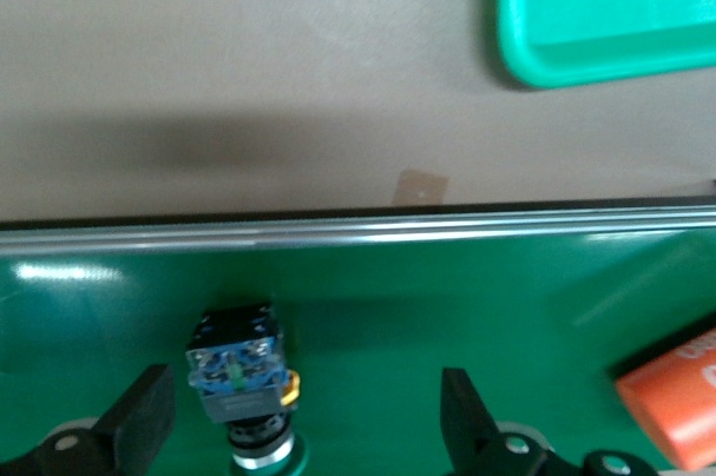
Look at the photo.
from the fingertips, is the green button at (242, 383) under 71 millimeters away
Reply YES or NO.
YES
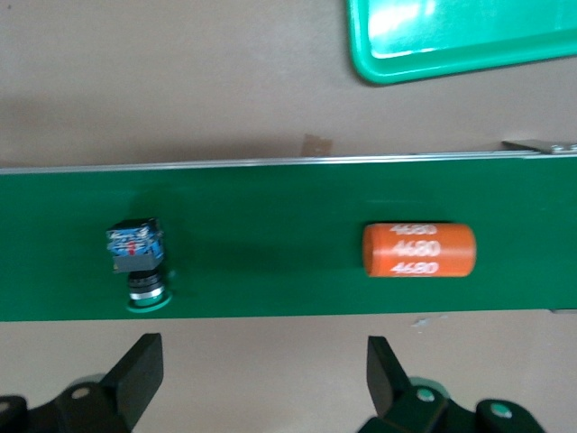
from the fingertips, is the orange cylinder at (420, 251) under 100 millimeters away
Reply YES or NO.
NO
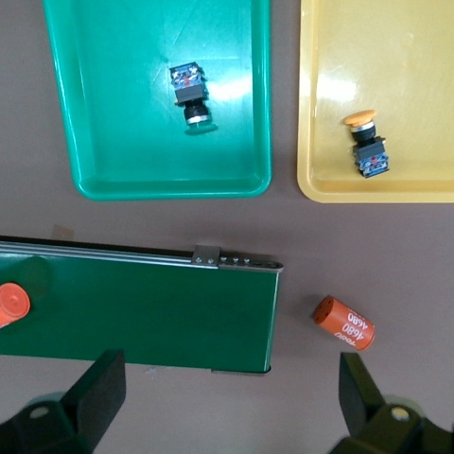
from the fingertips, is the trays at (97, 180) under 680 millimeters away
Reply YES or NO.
YES
